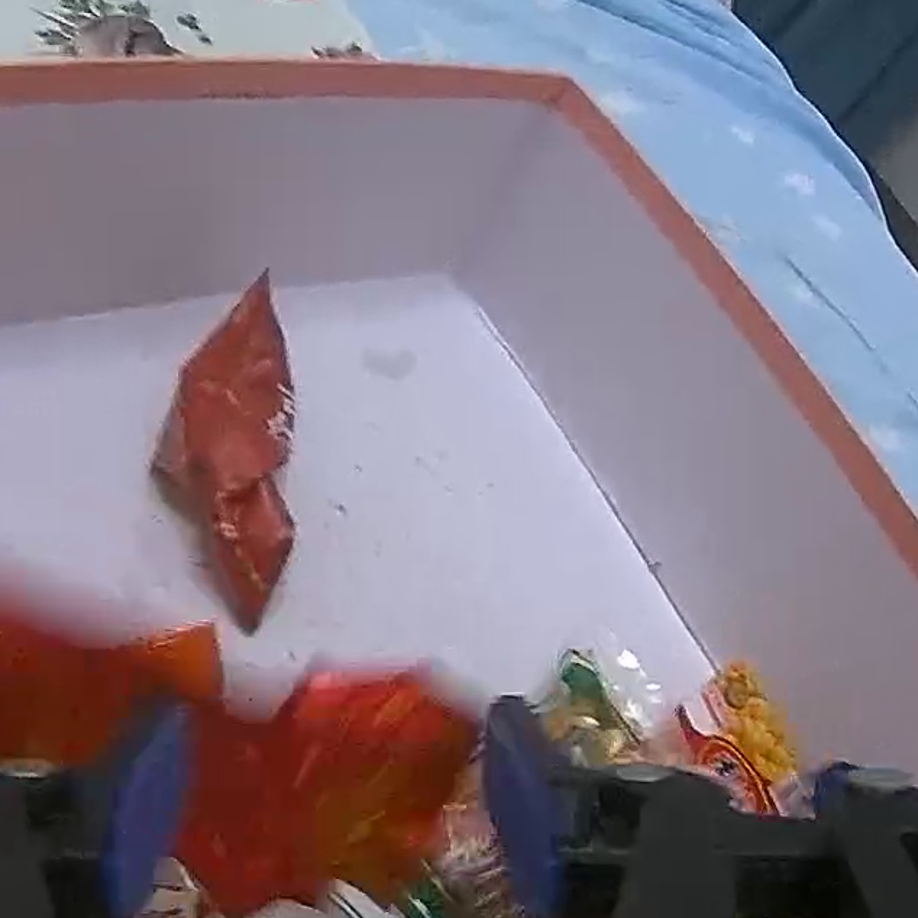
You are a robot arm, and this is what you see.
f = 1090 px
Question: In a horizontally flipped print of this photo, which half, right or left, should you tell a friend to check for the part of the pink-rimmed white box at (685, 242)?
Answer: left

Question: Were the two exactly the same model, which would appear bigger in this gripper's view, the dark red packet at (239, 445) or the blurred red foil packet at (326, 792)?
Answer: the blurred red foil packet

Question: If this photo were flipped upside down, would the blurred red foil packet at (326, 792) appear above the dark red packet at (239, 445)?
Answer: yes

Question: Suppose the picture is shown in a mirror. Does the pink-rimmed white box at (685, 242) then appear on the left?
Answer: yes

